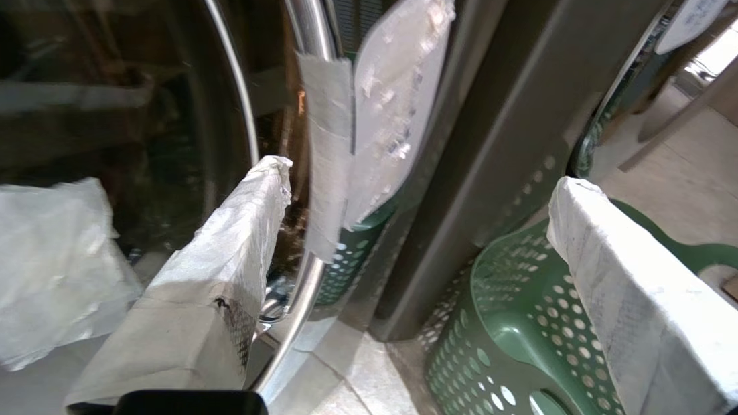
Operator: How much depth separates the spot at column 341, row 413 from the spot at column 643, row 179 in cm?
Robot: 44.2 cm
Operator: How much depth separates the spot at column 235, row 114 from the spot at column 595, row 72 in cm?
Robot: 10.2 cm
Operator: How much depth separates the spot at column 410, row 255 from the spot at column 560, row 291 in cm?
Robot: 16.0 cm
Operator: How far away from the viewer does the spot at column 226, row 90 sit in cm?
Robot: 16.2 cm
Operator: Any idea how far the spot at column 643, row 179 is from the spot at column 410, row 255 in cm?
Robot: 92.1 cm
